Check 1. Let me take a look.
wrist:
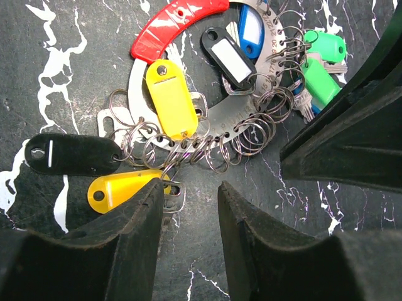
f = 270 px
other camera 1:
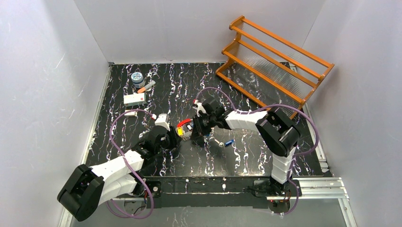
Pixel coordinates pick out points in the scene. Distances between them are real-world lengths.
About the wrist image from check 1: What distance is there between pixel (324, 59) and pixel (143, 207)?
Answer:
~20.1 centimetres
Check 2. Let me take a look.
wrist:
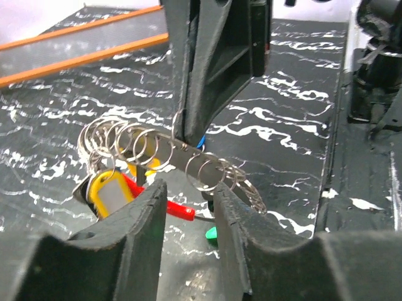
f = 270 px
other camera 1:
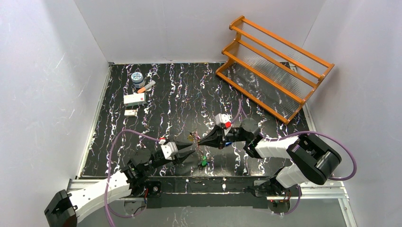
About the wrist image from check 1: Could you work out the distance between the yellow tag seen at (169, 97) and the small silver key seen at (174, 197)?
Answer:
~6.3 centimetres
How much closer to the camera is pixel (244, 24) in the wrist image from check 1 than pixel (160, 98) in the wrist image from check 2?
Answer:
25.1 centimetres
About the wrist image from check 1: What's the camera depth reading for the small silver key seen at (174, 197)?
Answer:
~17.3 centimetres
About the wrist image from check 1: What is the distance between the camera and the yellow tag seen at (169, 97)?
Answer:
~16.0 centimetres
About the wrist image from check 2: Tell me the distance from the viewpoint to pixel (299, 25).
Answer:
~58.7 centimetres
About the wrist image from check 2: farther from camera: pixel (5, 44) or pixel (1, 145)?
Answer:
Pixel (5, 44)
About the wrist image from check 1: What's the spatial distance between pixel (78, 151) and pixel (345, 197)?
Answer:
~22.2 centimetres
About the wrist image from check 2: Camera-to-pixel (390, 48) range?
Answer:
~35.9 centimetres
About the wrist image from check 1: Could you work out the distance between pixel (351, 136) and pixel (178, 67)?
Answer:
~10.2 centimetres
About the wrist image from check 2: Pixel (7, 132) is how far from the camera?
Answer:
~41.7 centimetres
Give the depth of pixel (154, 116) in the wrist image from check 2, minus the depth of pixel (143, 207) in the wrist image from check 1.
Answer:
31.5 centimetres
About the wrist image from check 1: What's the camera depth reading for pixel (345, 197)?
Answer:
~24.2 centimetres
